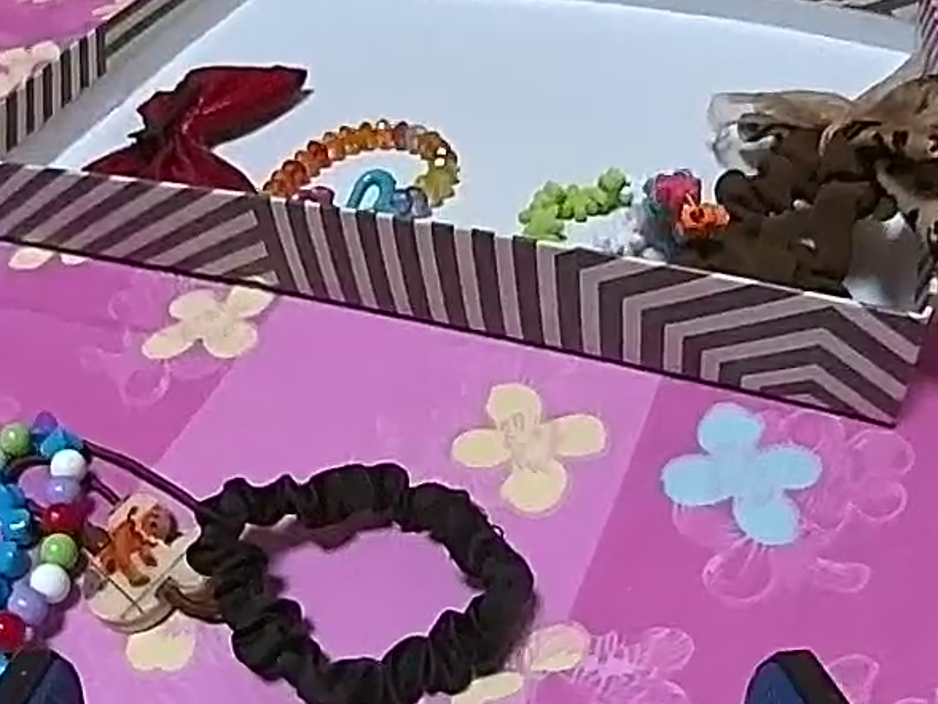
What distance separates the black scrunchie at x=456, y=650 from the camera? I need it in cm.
The camera is 19.5 centimeters from the black scrunchie at x=456, y=650.

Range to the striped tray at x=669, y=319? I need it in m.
About 0.234 meters from the camera.

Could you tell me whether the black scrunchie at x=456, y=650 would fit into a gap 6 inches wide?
Yep.

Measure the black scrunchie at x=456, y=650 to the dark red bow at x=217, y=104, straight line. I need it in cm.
That's roughly 24.9 centimeters.

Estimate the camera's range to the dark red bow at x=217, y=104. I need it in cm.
Roughly 36.2 centimeters from the viewpoint.

